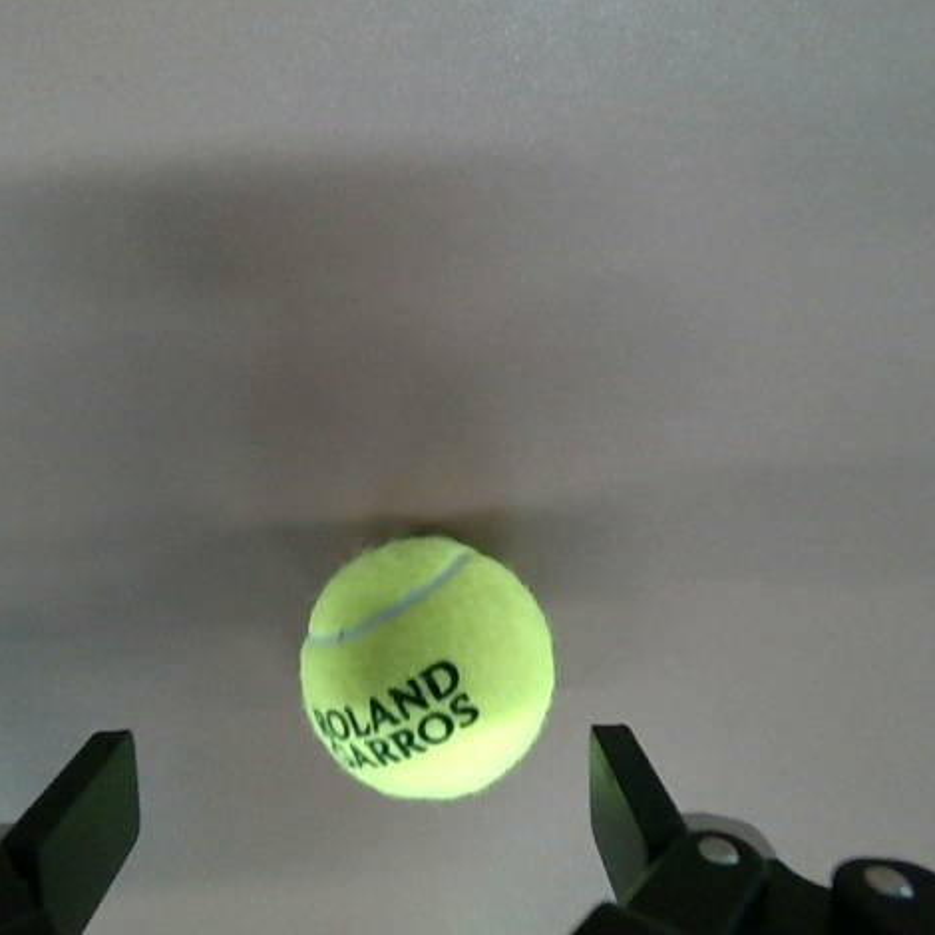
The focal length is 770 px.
**To line the hand up with the tennis ball located at (430, 671), how far left or right, and how far up or down? Give it in inches. Reply in plain English.**
Needs 0.6 inches to the right and 0.4 inches up to point at the tennis ball located at (430, 671).

**If we only count the gripper's forward direction, how far is the tennis ball located at (430, 671) from the fingertips? Give it in inches. Tell me briefly.**
The tennis ball located at (430, 671) is 0.5 inches ahead.

